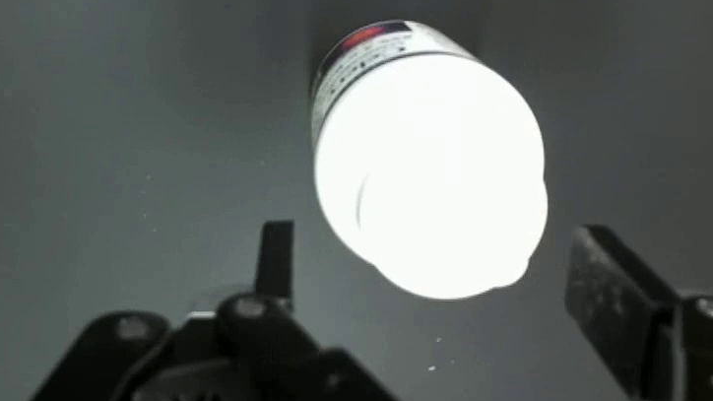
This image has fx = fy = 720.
What's the distance from my viewpoint to the bottle at x=426, y=148? Answer in a sentence.
I'd estimate 157 millimeters.
I want to know how far point x=119, y=211 is from the camera. Answer in a sentence.
It's about 253 millimeters away.
Find the depth of point x=355, y=223. Tell me briefly.
Around 166 millimeters.
How long would a straight line from the bottle at x=426, y=148 to point x=249, y=189 be? Answer in a sentence.
The distance is about 111 millimeters.
What's the range from the camera to point x=687, y=361? Tell me briefly.
About 104 millimeters.
